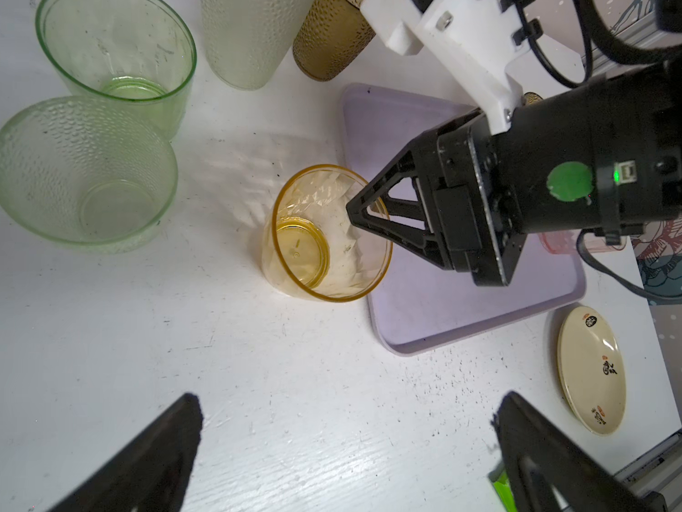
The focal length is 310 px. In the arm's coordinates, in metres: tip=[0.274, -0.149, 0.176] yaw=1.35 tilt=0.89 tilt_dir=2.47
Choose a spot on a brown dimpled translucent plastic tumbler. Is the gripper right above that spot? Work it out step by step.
Brown dimpled translucent plastic tumbler: at (336, 34)
Where the gripper would land: (241, 366)
Error right in the picture ≈ 0.040 m
Error up in the picture ≈ 0.249 m
Picture right, in the arm's axes = (cos(yaw), sin(yaw)) = (cos(1.35), sin(1.35)) = (0.219, 0.976)
Picture up, in the arm's axes = (-sin(yaw), cos(yaw)) = (-0.976, 0.219)
Move = error right × picture right + error up × picture up = 0.040 × (0.219, 0.976) + 0.249 × (-0.976, 0.219) = (-0.234, 0.094) m
Target = tip + move = (0.274, -0.149) + (-0.234, 0.094) = (0.040, -0.055) m
Length of the move = √((-0.234)² + 0.094²) = 0.252 m
Lined up (within 0.02 m)? 0.252 ≥ 0.02, so no
